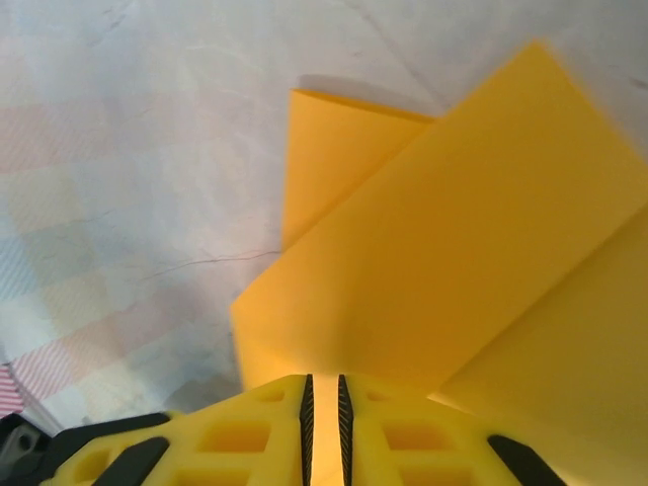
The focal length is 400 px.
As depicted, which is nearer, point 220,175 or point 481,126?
point 481,126

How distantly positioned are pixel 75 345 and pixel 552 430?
0.31 m

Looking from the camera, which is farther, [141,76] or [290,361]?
[141,76]

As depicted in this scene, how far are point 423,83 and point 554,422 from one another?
0.226ft

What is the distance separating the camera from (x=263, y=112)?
98 mm

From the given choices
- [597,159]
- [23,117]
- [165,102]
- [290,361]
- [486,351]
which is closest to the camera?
[597,159]

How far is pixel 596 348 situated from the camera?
6.7cm

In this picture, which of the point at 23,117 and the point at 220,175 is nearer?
the point at 220,175

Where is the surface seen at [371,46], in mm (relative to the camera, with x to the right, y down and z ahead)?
(10, -38, 75)

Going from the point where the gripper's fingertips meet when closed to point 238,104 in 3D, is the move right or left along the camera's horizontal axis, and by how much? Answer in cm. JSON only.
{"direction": "left", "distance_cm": 2.2}

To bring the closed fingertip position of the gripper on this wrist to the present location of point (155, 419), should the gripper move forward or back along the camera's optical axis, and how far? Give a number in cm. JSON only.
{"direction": "forward", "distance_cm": 4.8}

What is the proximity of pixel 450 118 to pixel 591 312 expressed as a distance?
0.04m

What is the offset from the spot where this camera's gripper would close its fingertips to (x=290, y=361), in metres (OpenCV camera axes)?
(-0.009, -0.006, 0.007)

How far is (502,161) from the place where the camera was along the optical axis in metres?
0.06

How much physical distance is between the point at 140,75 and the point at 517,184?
0.382ft

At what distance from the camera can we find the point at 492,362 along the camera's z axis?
0.257 feet

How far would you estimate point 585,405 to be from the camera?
0.235 feet

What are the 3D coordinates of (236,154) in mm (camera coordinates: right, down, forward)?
(-23, -25, 109)

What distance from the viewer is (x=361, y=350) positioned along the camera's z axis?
0.278 ft

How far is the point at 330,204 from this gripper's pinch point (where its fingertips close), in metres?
0.04

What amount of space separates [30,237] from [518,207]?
30.4cm

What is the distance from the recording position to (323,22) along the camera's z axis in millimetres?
79

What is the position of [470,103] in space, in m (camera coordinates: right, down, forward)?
(0.025, -0.023, 0.065)

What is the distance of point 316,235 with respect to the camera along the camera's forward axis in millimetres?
85

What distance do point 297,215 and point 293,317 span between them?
26 millimetres

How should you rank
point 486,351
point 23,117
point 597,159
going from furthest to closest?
point 23,117 → point 486,351 → point 597,159

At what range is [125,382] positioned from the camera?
24.6cm
